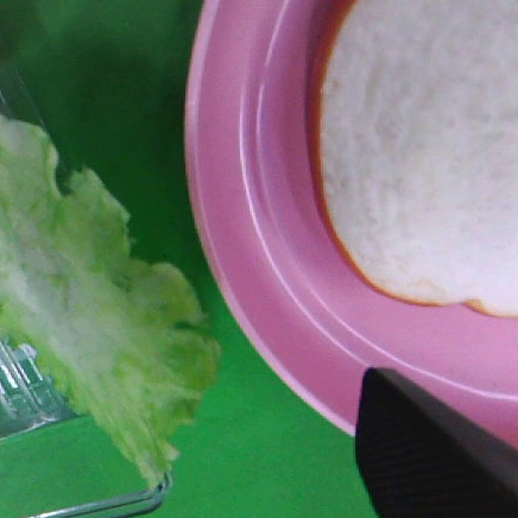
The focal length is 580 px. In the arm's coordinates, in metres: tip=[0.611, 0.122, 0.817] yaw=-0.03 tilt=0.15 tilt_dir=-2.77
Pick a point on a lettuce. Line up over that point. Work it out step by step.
Lettuce: at (113, 326)
Going straight down, the gripper lands at: (204, 259)
Error right in the image ≈ -0.018 m
Error up in the image ≈ 0.003 m
Image right, in the arm's axes = (cos(yaw), sin(yaw)) = (cos(-0.03), sin(-0.03)) = (1.000, -0.030)
Image up, in the arm's axes = (-sin(yaw), cos(yaw)) = (0.030, 1.000)
Move = error right * image right + error up * image up = -0.018 * (1.000, -0.030) + 0.003 * (0.030, 1.000) = (-0.018, 0.004) m
Goal = tip + move = (0.611, 0.122) + (-0.018, 0.004) = (0.593, 0.126) m
Distance to move = sqrt((-0.018)^2 + 0.004^2) = 0.018 m
Lined up already (within 0.02 m)? 0.018 < 0.02, so yes
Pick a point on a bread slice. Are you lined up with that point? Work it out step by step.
Bread slice: at (438, 125)
Going straight down, the gripper lands at: (204, 259)
Error right in the image ≈ 0.059 m
Error up in the image ≈ 0.050 m
Image right, in the arm's axes = (cos(yaw), sin(yaw)) = (cos(-0.03), sin(-0.03)) = (1.000, -0.030)
Image up, in the arm's axes = (-sin(yaw), cos(yaw)) = (0.030, 1.000)
Move = error right * image right + error up * image up = 0.059 * (1.000, -0.030) + 0.050 * (0.030, 1.000) = (0.060, 0.048) m
Goal = tip + move = (0.611, 0.122) + (0.060, 0.048) = (0.671, 0.170) m
Distance to move = sqrt(0.060^2 + 0.048^2) = 0.077 m
Lined up (within 0.02 m)? 0.077 >= 0.02, so no
